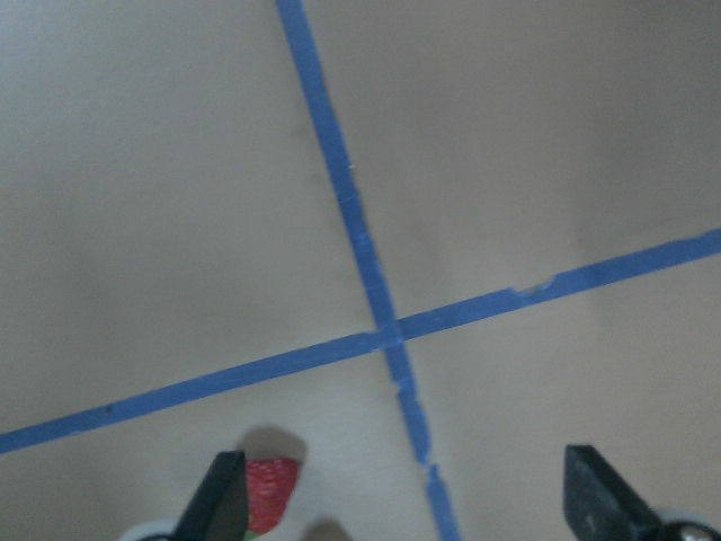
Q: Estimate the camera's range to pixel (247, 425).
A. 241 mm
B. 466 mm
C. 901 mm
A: A
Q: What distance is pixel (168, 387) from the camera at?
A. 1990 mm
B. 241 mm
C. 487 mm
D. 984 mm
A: B
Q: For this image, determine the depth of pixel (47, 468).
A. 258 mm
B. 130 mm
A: A
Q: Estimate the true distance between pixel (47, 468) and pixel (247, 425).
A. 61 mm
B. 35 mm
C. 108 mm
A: C
